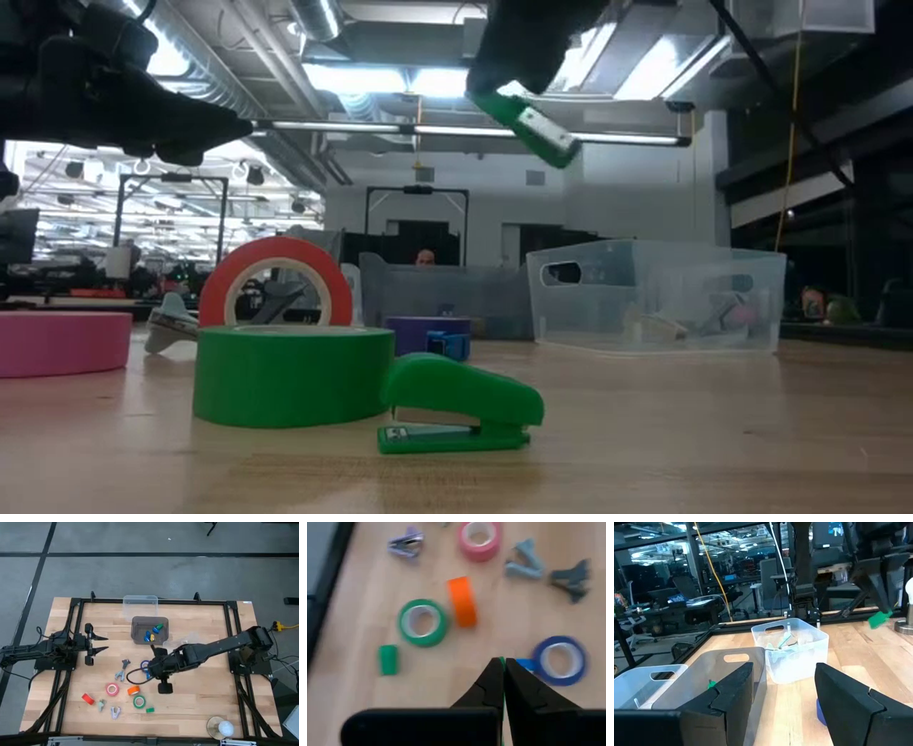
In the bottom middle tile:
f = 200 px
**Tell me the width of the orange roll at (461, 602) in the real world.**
26 mm

